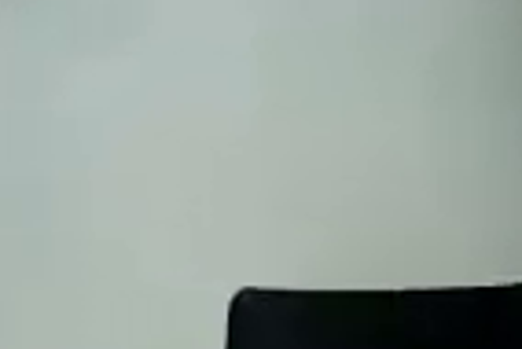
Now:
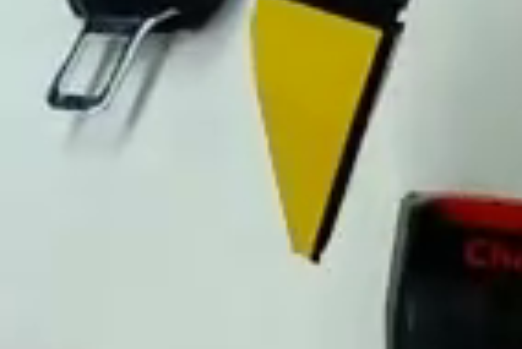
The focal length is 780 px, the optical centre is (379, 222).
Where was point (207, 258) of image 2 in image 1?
[59, 147]
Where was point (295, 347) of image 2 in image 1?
[160, 230]
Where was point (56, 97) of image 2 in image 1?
out of view
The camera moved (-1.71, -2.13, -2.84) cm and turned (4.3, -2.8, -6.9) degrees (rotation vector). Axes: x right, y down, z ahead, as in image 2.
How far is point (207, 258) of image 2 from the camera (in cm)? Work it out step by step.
Match in image 1: (59, 147)
Lens distortion: too large to triangulate
Estimated depth ≈ 19.3 cm
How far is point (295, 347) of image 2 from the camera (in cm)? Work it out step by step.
Match in image 1: (160, 230)
Lens distortion: too large to triangulate
Estimated depth ≈ 18.2 cm
